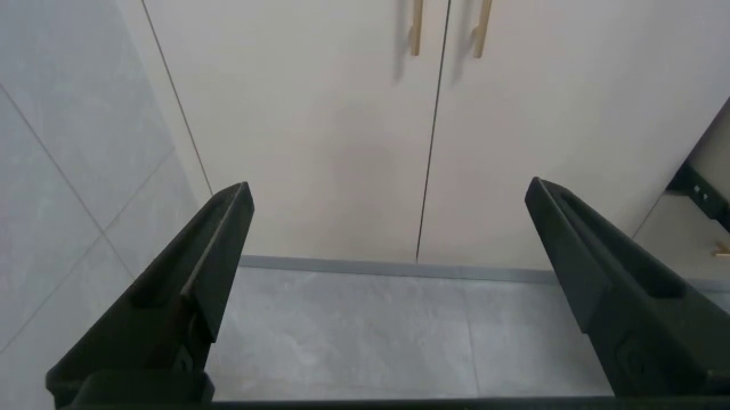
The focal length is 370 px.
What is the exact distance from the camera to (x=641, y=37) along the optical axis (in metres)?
0.438

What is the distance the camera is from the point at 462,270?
82.4 cm

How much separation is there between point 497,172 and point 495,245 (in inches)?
6.95

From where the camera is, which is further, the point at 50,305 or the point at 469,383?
the point at 469,383

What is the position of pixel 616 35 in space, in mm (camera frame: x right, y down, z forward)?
(306, -210, 439)

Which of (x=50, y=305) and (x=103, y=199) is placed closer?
(x=50, y=305)

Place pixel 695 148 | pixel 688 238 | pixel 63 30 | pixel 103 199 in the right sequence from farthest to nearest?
1. pixel 688 238
2. pixel 695 148
3. pixel 103 199
4. pixel 63 30

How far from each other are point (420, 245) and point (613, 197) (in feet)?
1.105

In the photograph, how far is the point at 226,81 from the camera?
52.6 centimetres

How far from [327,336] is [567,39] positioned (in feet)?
2.163

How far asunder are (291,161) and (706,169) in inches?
24.15

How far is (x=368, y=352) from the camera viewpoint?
74.7cm

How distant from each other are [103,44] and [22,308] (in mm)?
313

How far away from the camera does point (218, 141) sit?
1.964 ft

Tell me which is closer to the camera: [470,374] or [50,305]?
[50,305]

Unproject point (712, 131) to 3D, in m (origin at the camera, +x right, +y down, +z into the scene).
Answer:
(0.487, -0.109, 0.506)

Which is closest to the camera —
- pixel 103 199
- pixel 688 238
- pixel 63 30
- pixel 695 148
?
pixel 63 30

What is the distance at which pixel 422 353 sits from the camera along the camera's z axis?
74.1 centimetres

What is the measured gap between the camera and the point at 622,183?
583 mm

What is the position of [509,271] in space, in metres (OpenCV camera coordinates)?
(0.324, 0.138, 0.815)

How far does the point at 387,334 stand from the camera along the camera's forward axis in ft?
2.527

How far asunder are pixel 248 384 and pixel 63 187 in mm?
485

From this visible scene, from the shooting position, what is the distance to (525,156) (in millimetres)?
568
